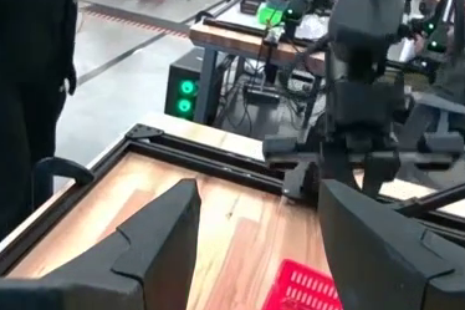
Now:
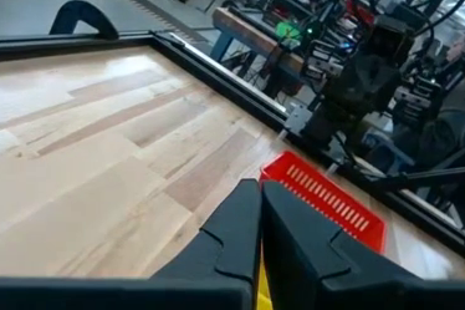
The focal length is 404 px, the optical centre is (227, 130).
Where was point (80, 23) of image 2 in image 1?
[55, 178]
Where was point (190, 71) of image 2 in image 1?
[176, 163]
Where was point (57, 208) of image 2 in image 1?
out of view
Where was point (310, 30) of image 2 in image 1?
[290, 11]
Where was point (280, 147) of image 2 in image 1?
[284, 218]
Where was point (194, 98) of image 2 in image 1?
hidden
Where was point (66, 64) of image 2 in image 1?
[54, 245]
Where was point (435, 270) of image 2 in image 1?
out of view
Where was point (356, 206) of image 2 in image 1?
hidden
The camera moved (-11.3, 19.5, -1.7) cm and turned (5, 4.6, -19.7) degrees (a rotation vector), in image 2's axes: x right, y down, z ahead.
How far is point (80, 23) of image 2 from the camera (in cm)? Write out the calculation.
Match in image 1: (55, 178)
Lens distortion: small
Corrected for the turn = (55, 178) rotated by (-5, -4.6, 19.7) degrees = (2, 146)
Shift in y = 146 − 23 = 123 px
Pixels from centre = 146 − 130 = 16 px
Depth = (focal length × move down − pixels from centre × move ahead) ÷ shift = (404 × 19.5 − 16 × (-1.7)) ÷ 123 = (7878 − (-27.2)) ÷ 123 = 7905.2 ÷ 123 = 64.3 cm
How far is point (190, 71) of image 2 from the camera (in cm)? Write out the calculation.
Match in image 1: (176, 163)
Lens distortion: small
Corrected for the turn = (176, 163) rotated by (-5, -4.6, 19.7) degrees = (128, 174)
Shift in y = 174 − 71 = 103 px
Pixels from centre = 174 − 130 = 44 px
Depth = (focal length × move down − pixels from centre × move ahead) ÷ shift = (404 × 19.5 − 44 × (-1.7)) ÷ 103 = (7878 − (-74.8)) ÷ 103 = 7952.8 ÷ 103 = 77.2 cm
